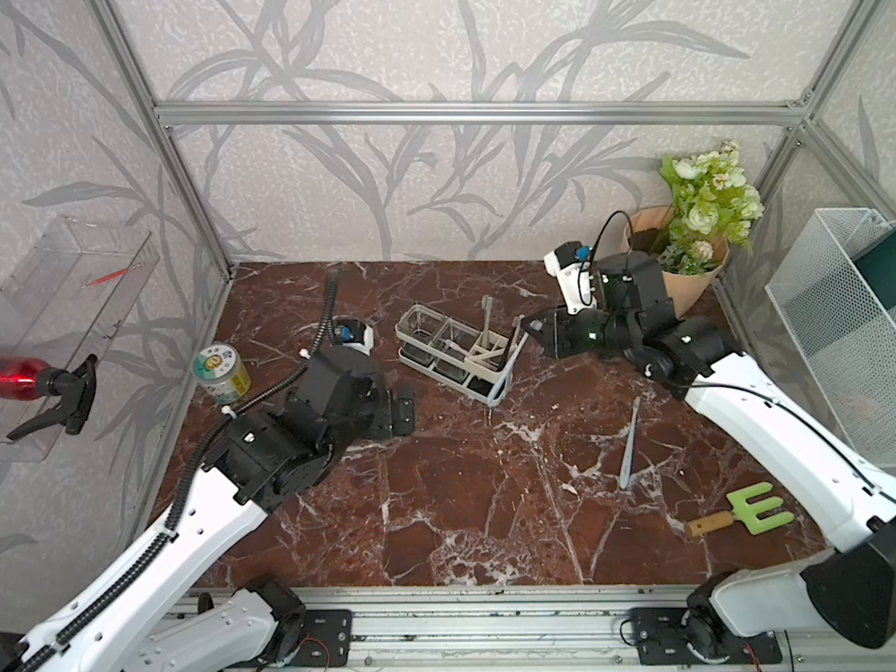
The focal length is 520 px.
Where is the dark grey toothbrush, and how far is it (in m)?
(487, 300), 0.918 m
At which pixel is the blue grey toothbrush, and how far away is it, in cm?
(626, 471), 90.7 cm
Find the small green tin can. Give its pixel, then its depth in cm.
(219, 370), 95.0 cm
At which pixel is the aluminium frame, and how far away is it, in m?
(818, 147), 0.949 m
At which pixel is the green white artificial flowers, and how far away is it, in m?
(715, 210), 0.935 m
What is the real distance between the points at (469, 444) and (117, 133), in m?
0.81
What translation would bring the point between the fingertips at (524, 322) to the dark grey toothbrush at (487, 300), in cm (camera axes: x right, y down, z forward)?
-4.4, -3.5, 15.2
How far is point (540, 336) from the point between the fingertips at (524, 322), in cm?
4.7
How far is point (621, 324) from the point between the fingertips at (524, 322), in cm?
17.5
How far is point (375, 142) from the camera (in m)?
1.03
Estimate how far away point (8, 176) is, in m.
0.68
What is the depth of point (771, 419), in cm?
47.7
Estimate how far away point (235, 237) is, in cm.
120.8
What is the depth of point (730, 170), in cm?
94.7
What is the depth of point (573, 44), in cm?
89.6
